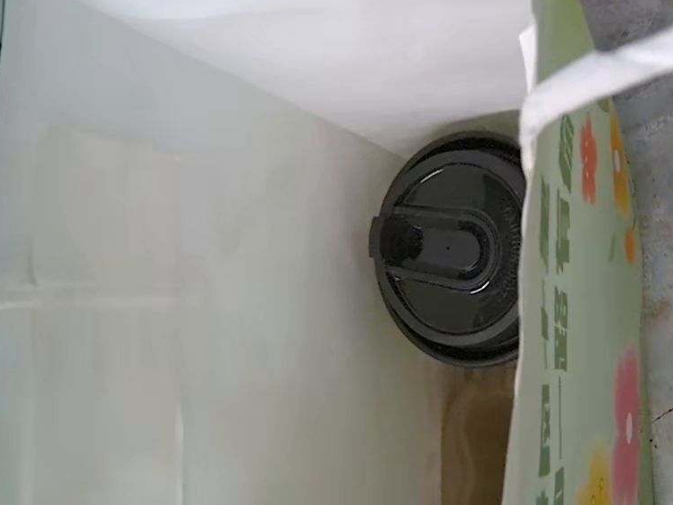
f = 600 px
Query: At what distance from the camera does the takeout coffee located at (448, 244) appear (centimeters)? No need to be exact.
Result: 22 cm or so.
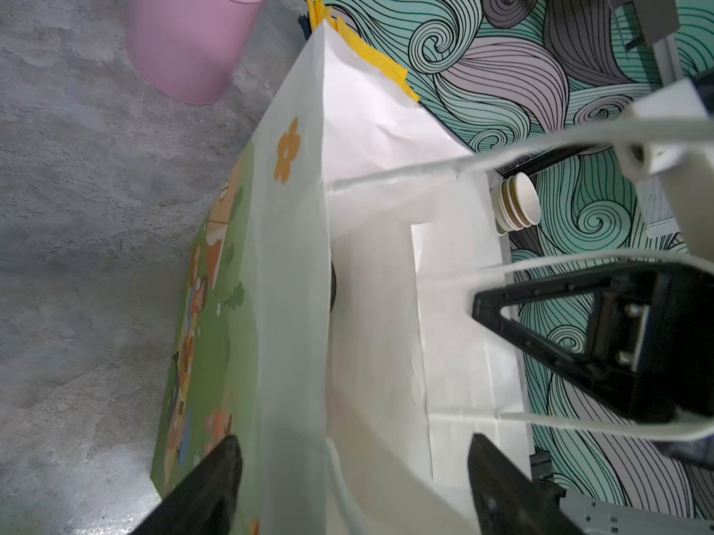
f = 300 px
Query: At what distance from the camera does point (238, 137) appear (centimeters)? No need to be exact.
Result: 39 cm or so.
